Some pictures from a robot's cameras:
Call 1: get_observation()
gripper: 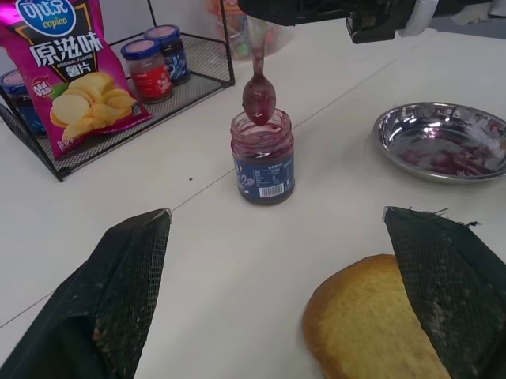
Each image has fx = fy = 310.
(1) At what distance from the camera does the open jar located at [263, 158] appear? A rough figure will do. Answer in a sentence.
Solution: I'd say 0.27 m.
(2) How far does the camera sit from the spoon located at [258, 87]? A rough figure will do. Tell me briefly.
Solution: Depth: 0.26 m.
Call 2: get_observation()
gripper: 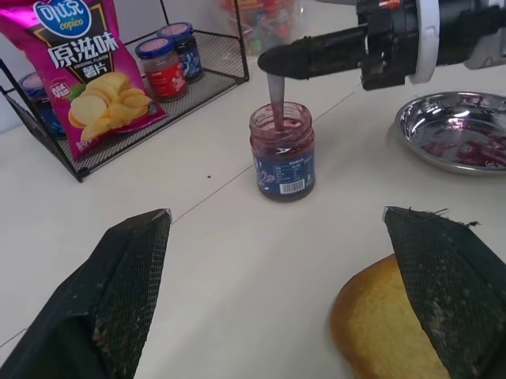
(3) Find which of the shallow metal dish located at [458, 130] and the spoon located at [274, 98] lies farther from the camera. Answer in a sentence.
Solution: I'd go with the shallow metal dish.
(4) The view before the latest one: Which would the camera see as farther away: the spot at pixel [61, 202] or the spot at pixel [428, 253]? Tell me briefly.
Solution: the spot at pixel [61, 202]
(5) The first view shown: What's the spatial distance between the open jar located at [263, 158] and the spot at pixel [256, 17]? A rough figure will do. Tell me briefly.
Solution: Around 0.11 m, point to point.
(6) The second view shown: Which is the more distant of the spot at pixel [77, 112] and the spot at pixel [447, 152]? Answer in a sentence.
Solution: The spot at pixel [77, 112] sits farther back.
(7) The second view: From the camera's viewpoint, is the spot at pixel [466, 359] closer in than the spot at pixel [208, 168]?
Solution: Yep
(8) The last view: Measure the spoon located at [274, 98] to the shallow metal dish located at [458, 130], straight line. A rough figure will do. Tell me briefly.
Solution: Roughly 0.21 m in a straight line.
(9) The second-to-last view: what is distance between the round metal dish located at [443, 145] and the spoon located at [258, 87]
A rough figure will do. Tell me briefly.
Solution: About 0.22 m.
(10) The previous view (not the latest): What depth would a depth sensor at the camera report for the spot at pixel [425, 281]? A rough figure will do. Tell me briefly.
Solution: 0.08 m or so.
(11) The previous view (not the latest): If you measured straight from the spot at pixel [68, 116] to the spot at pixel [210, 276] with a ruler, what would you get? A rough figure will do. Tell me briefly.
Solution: About 0.27 m, straight-line.
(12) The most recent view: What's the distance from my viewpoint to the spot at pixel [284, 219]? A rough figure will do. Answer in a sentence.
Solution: Its depth is about 0.29 m.
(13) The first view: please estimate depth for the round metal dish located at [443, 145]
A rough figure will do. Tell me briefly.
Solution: About 0.34 m.
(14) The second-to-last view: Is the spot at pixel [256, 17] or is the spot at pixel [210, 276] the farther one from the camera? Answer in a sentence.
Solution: The spot at pixel [210, 276] is farther.
